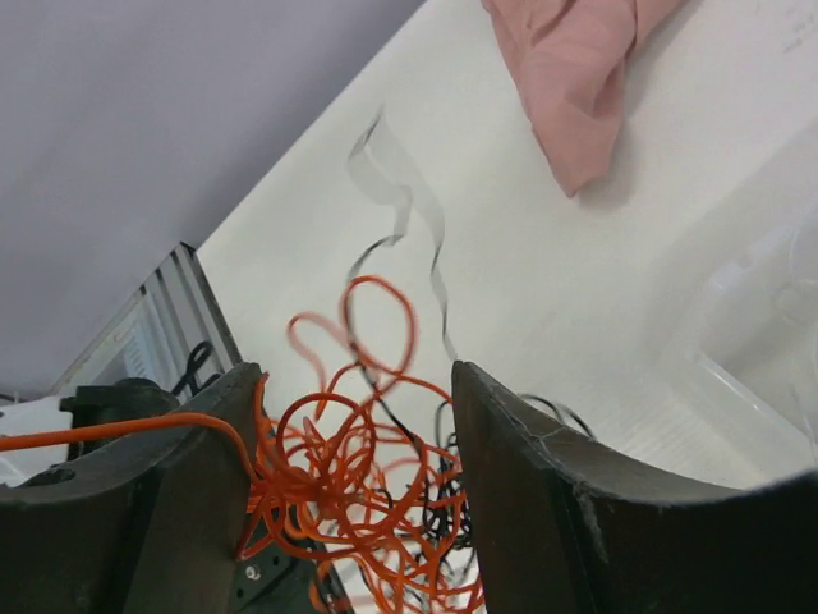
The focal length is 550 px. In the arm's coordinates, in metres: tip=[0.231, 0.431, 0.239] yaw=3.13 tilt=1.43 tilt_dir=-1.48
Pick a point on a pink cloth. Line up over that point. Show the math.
Pink cloth: at (568, 39)
Where the gripper would land: (575, 499)
Offset right in the image ≈ 0.065 m
Offset up in the image ≈ 0.301 m
Image right, in the arm's axes = (cos(yaw), sin(yaw)) = (cos(3.13), sin(3.13)) = (-1.000, 0.012)
Image up, in the arm's axes = (-sin(yaw), cos(yaw)) = (-0.012, -1.000)
Move = offset right × image right + offset up × image up = 0.065 × (-1.000, 0.012) + 0.301 × (-0.012, -1.000) = (-0.069, -0.300) m
Goal = tip + move = (0.231, 0.431) + (-0.069, -0.300) = (0.162, 0.131) m
Length of the move = √((-0.069)² + (-0.300)²) = 0.308 m
Lined up before moving (within 0.02 m)? 0.308 ≥ 0.02, so no
